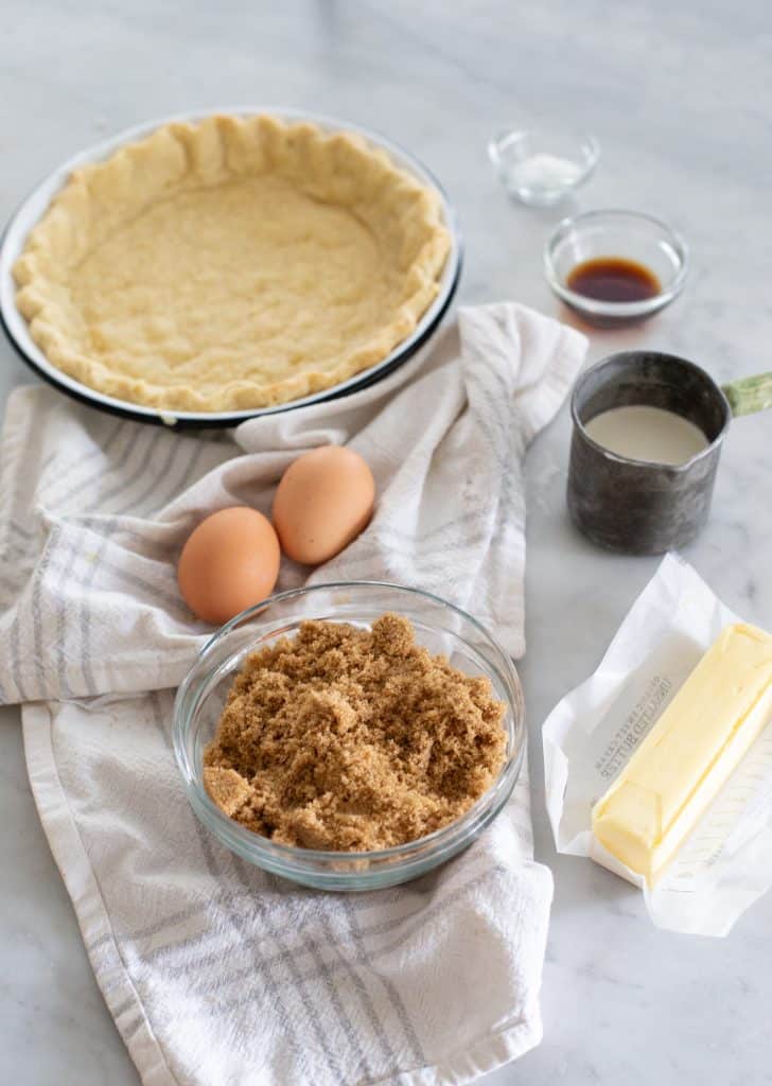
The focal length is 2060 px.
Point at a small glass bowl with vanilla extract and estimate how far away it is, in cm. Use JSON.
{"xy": [616, 265], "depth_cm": 107.9}
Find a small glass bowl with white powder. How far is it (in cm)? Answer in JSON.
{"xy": [542, 163], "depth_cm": 114.1}
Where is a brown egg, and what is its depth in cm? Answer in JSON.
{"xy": [322, 503], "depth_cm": 94.0}
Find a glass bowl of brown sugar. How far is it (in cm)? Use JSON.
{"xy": [320, 718], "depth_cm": 85.1}
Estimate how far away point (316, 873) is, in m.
0.826
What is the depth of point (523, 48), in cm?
123.3
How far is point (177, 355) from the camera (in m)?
1.042
